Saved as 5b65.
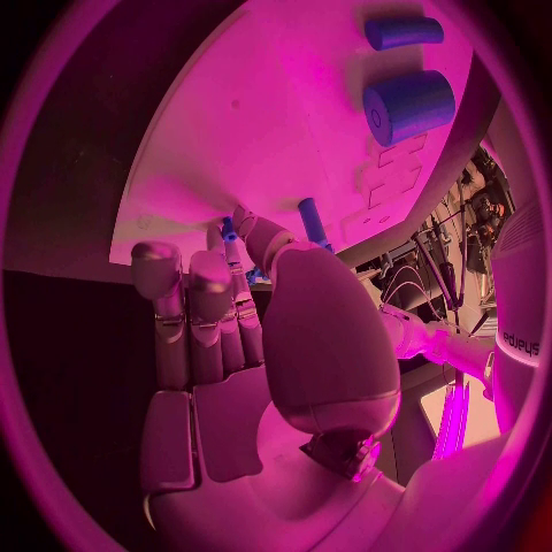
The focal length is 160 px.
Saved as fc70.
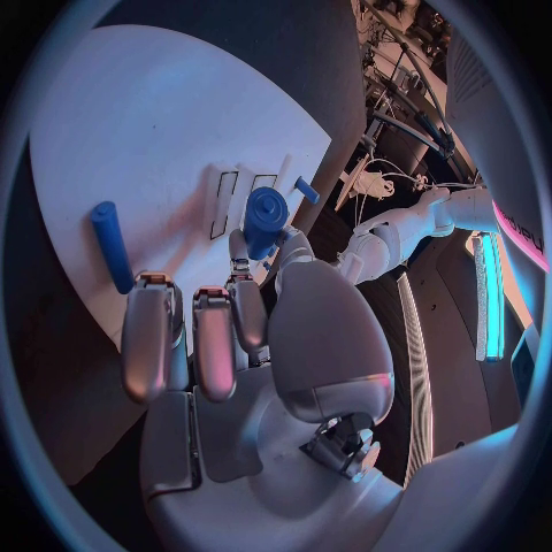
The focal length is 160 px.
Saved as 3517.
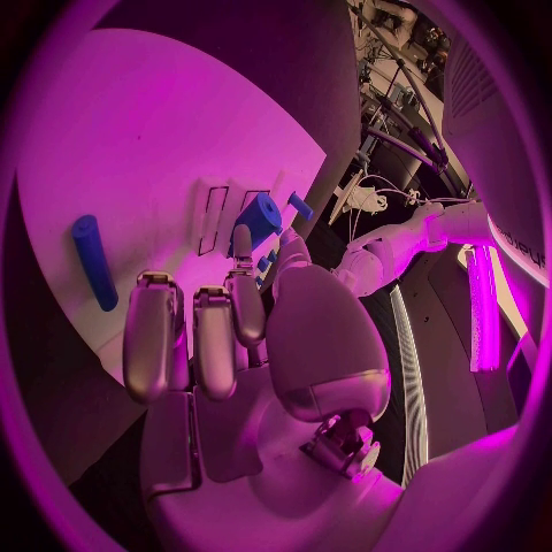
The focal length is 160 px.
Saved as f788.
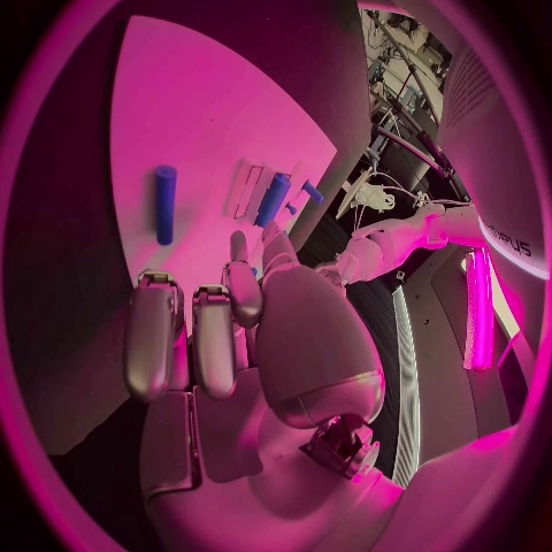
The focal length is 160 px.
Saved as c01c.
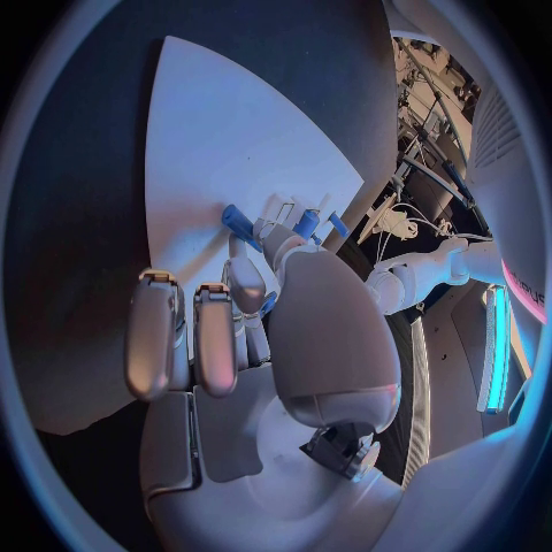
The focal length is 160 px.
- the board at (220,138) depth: 7 centimetres
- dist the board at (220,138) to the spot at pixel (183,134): 2 centimetres
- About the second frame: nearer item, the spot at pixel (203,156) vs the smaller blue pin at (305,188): the spot at pixel (203,156)
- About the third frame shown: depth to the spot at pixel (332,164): 36 centimetres
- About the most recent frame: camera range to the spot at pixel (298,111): 9 centimetres
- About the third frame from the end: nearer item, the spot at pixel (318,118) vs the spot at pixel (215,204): the spot at pixel (215,204)
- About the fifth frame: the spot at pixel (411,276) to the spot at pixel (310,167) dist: 35 centimetres
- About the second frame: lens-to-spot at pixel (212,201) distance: 11 centimetres
